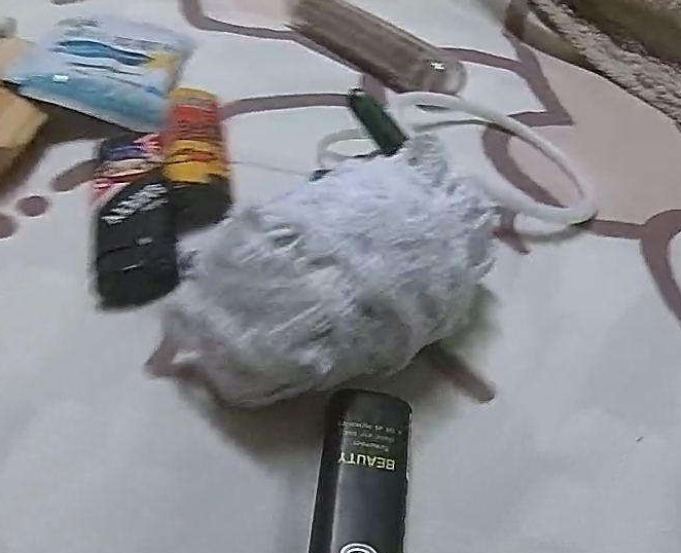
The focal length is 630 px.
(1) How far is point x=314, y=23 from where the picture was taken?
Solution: Maybe 12.2 inches.
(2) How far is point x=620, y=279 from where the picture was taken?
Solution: Maybe 7.5 inches.
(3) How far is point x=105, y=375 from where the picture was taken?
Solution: Maybe 5.8 inches.
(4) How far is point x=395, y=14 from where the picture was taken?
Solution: Maybe 12.9 inches.
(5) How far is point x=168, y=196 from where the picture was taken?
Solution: Maybe 7.4 inches.
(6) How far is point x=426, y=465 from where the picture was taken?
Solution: Maybe 5.3 inches.
